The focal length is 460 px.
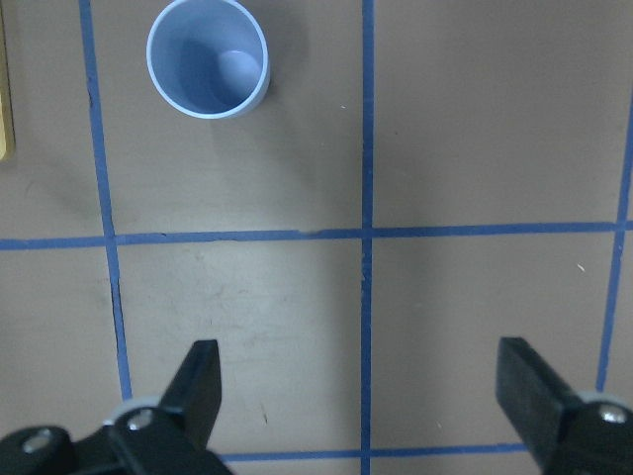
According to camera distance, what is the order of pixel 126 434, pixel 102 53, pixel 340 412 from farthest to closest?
pixel 340 412 → pixel 102 53 → pixel 126 434

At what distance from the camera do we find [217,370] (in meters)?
0.140

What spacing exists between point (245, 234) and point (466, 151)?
0.213 meters

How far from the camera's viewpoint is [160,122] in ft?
1.327

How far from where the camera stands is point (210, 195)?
419 mm

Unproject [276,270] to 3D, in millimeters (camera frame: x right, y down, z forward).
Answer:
(-45, 33, 435)

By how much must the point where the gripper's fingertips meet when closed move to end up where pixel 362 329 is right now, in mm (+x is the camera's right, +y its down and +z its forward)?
(25, 52, 290)

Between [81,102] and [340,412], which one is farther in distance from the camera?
[340,412]

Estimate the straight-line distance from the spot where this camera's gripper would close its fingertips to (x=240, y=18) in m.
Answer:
0.254

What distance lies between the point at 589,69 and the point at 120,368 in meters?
0.513

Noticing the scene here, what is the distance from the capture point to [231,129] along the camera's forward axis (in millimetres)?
406

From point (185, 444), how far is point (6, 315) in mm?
451

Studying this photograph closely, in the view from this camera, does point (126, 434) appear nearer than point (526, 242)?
Yes

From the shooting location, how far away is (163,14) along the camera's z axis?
29.0 centimetres

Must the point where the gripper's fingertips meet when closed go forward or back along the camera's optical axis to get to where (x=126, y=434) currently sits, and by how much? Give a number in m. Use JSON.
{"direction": "back", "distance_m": 0.065}

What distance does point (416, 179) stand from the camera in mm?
418

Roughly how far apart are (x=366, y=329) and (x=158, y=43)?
0.301 m

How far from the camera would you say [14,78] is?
1.293 feet

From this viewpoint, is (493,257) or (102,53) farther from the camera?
(493,257)

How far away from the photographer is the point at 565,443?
0.082 meters

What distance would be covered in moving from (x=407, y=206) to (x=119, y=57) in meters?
0.281

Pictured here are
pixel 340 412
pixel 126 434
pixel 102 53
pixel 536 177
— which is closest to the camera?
pixel 126 434

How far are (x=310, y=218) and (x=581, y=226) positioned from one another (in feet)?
0.828

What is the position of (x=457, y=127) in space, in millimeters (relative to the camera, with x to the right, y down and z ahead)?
(117, -96, 409)

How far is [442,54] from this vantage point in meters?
0.395

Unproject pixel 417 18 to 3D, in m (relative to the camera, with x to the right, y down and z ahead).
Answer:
(0.078, -0.183, 0.388)

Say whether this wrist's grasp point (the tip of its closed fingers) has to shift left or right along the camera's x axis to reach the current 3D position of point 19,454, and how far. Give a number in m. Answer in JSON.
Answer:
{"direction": "left", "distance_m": 0.070}
